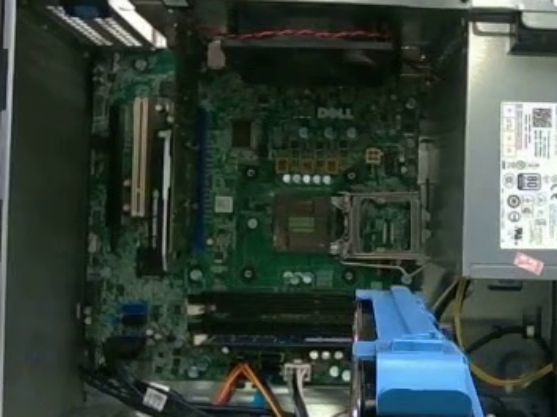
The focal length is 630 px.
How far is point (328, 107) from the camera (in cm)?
46.7
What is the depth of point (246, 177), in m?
0.46
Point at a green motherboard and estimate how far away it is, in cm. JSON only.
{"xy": [252, 203], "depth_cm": 46.4}
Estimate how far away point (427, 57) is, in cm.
41.2
